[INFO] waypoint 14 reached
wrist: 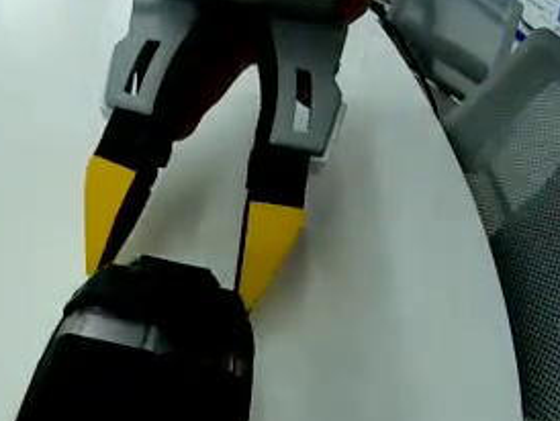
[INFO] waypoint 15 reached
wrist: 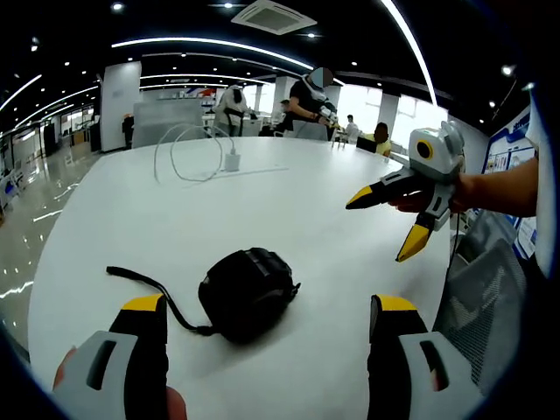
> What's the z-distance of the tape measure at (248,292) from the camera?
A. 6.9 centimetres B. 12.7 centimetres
B
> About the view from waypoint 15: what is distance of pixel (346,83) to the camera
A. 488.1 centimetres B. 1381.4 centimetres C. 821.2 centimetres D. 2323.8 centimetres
A
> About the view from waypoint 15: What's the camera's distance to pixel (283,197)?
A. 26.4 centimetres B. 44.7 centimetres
B
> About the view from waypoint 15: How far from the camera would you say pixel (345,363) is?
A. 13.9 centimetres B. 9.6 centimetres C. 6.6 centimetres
A
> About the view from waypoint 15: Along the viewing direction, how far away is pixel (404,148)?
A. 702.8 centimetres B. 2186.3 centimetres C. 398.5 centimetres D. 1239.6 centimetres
C
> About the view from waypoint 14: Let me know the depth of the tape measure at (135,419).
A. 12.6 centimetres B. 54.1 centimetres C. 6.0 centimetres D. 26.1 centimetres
C
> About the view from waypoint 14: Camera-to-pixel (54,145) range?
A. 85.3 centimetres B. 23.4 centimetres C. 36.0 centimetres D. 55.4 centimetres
B
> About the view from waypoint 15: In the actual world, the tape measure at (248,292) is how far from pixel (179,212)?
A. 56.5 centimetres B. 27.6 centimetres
B
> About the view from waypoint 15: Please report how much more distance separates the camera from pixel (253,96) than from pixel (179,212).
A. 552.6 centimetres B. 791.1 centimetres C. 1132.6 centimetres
A
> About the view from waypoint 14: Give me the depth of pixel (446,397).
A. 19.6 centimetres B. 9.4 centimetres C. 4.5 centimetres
A
